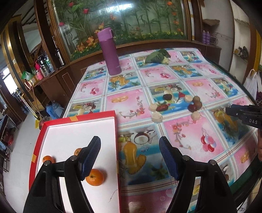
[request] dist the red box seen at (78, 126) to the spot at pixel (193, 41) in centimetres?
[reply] Approx. 169.4cm.
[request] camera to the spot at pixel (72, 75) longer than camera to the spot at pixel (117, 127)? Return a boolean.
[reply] True
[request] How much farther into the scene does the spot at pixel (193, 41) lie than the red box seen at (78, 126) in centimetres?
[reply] Approx. 74.7cm.
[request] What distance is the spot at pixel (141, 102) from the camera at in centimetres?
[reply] Approx. 29.4cm.
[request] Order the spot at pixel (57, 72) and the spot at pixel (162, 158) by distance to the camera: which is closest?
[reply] The spot at pixel (162, 158).
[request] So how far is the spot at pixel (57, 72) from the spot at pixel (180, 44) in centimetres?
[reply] Approx. 176.6cm.
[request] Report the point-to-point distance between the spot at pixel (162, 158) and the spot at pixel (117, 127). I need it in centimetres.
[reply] Approx. 12.9cm.
